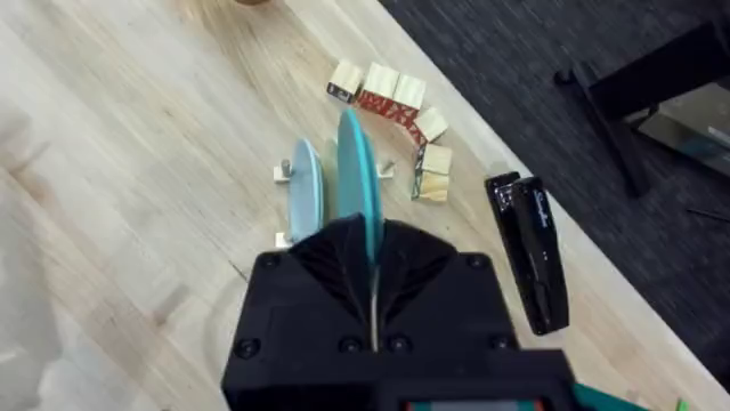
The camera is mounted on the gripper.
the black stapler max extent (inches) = 6.9
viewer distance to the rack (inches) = 16.8
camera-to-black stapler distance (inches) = 17.5
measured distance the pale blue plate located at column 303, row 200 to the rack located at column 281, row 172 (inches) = 2.6
